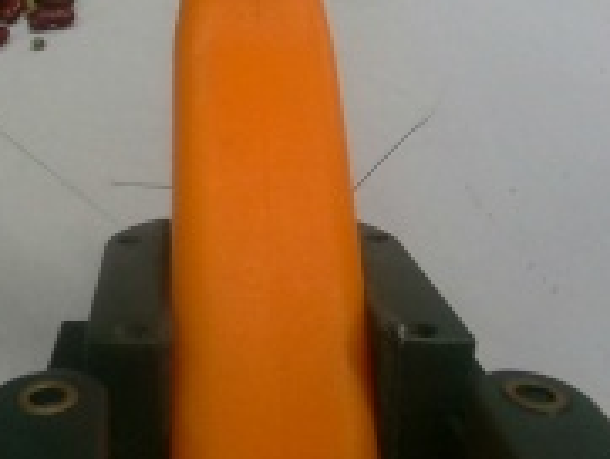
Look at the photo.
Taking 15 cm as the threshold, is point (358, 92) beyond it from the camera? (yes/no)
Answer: Yes
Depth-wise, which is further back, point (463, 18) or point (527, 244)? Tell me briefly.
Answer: Point (463, 18) lies farther out.
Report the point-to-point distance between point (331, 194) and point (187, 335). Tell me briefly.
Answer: I'd say 2.6 cm.
